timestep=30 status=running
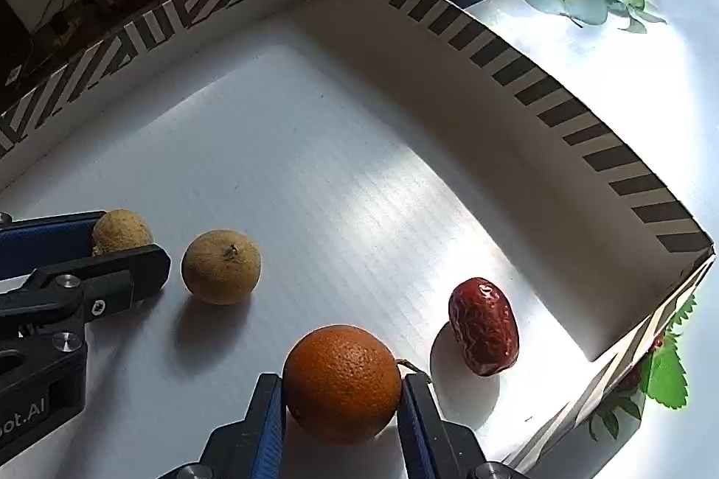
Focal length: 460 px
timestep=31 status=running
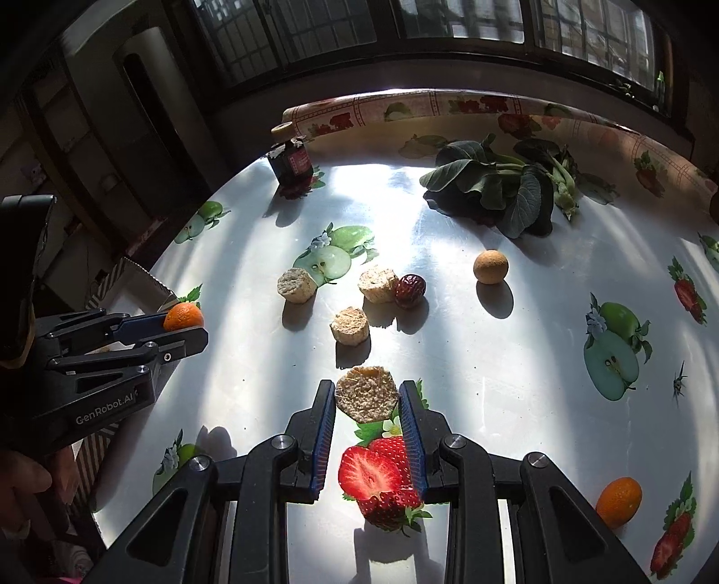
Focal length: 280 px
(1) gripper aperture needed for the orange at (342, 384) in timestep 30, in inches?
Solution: My estimate is 1.2 inches.
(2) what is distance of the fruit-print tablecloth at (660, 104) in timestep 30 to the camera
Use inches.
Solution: The depth is 6.6 inches.
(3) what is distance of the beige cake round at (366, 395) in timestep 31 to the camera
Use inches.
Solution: It's roughly 4.5 inches from the lens.
